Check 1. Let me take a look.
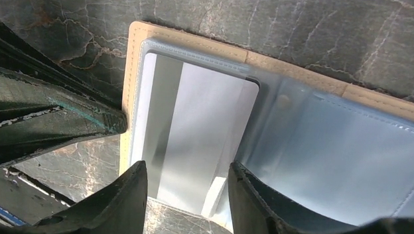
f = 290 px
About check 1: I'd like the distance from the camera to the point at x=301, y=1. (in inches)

About 4.7 in.

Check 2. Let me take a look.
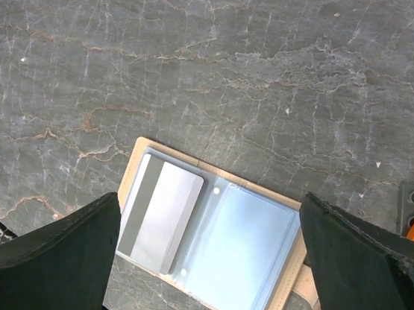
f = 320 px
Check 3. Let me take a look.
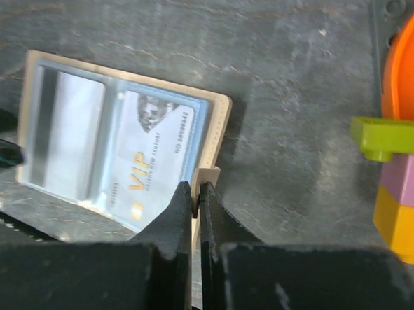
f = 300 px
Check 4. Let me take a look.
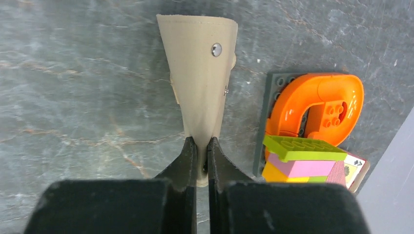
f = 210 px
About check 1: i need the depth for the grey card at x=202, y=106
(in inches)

About 5.5 in.

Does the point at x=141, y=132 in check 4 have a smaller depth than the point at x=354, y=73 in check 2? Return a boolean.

True

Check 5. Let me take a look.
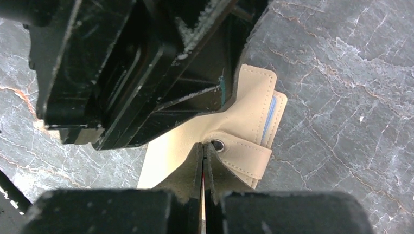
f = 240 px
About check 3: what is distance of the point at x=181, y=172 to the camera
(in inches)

About 7.3 in.

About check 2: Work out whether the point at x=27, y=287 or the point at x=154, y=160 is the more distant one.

The point at x=154, y=160.

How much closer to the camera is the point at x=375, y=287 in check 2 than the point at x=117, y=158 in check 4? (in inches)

4.1 in.

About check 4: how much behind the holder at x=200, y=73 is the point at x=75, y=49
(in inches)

About 1.0 in.

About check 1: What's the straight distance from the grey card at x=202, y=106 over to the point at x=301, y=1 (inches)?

About 2.4 in.

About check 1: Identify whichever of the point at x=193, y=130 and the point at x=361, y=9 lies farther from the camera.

The point at x=193, y=130.

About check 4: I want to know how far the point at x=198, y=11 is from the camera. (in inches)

About 6.7 in.

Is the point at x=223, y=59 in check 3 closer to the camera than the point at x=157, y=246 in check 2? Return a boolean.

True

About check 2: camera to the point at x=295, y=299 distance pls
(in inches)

About 9.1 in.

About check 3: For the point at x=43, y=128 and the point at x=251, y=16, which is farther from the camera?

The point at x=43, y=128.

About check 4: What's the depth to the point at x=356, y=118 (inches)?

About 10.8 in.

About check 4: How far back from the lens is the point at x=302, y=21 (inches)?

About 8.6 in.

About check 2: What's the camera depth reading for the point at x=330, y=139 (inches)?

About 8.9 in.

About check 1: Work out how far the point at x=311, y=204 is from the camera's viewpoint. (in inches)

About 5.7 in.

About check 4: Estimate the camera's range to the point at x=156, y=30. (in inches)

About 6.4 in.

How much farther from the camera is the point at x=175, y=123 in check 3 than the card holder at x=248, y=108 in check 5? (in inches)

1.0 in.

